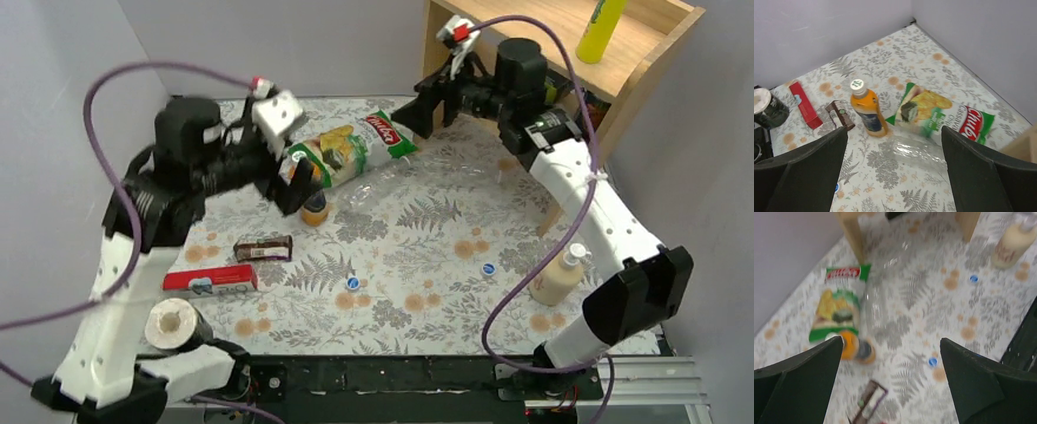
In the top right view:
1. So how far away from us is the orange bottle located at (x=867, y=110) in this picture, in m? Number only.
0.392
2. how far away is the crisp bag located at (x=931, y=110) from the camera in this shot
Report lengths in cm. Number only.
44.4
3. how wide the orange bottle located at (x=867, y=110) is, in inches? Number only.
2.1
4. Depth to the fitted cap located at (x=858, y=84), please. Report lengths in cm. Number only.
35.7
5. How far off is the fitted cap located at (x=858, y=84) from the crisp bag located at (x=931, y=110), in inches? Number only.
7.7
